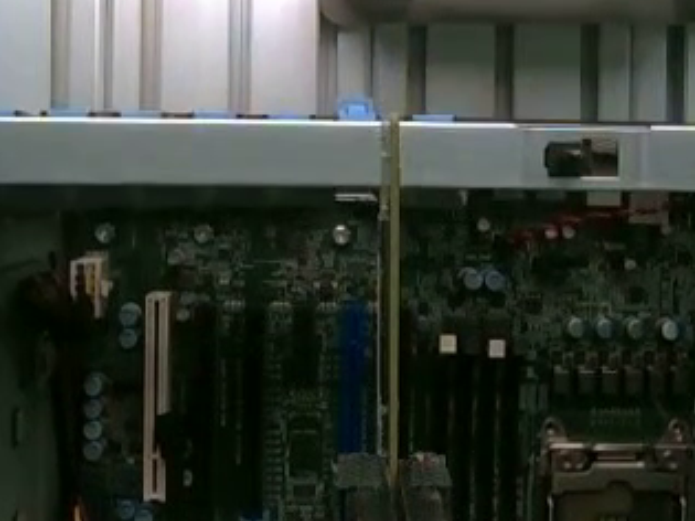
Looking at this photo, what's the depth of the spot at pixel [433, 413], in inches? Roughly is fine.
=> 15 in.
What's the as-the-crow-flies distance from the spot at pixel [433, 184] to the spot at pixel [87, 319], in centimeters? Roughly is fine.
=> 15 cm.
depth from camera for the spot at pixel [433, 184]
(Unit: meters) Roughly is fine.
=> 0.22 m.
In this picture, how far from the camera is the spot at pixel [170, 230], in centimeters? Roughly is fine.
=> 37 cm.
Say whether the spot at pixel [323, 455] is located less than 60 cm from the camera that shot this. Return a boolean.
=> True
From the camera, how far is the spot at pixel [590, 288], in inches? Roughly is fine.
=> 15 in.
